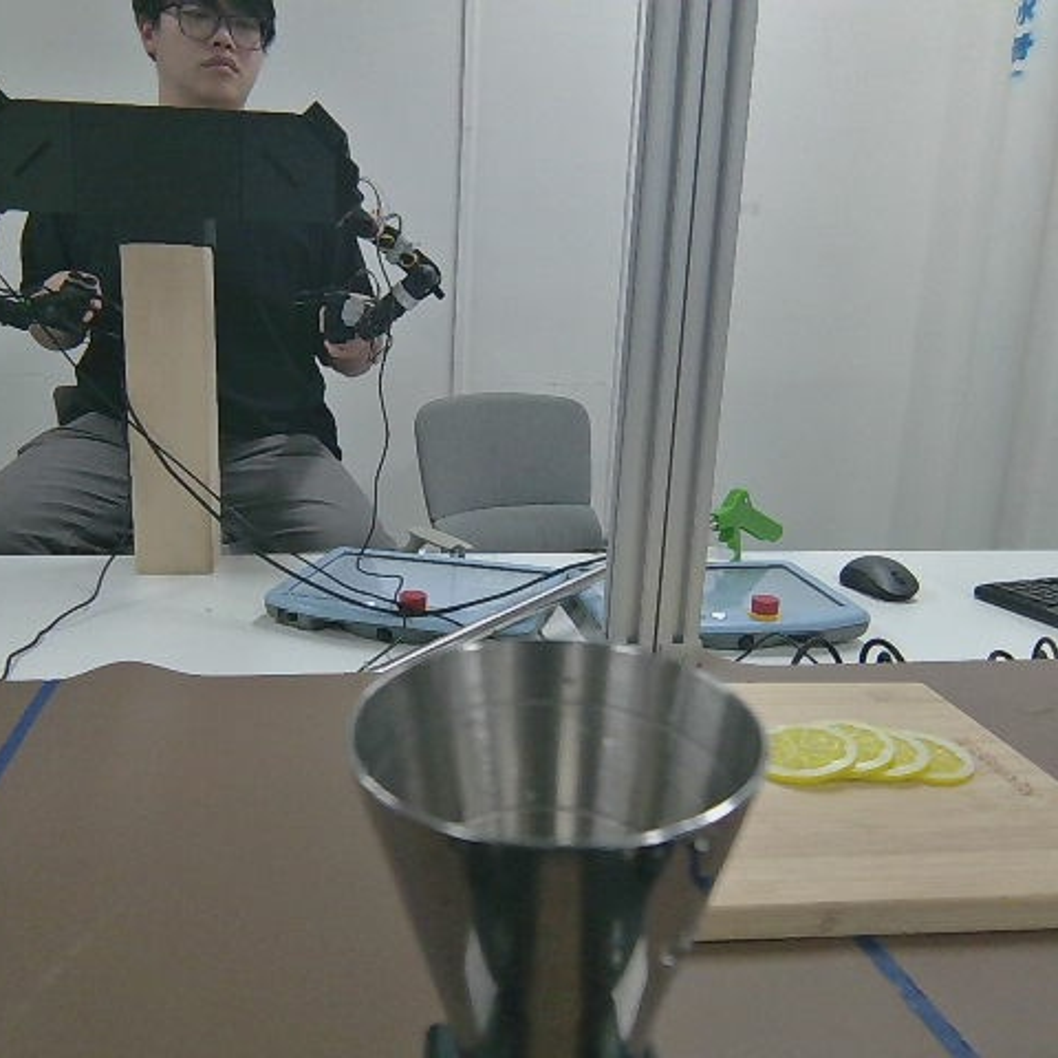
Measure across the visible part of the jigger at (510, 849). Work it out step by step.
Physical size ≈ 6.0 cm
Edges: (384, 849), (728, 849)
Apparent size = 728 − 384 = 344 px
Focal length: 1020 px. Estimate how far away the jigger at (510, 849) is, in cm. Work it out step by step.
Depth = focal length × physical size / apparent size = 1020 × 6.0 / 344 = 17.8 cm
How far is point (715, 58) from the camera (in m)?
0.607
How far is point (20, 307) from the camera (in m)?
1.401
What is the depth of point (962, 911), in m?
0.433
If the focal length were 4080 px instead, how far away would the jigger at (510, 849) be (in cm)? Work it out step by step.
Depth = focal length × physical size / apparent size = 4080 × 6.0 / 344 = 71.2 cm
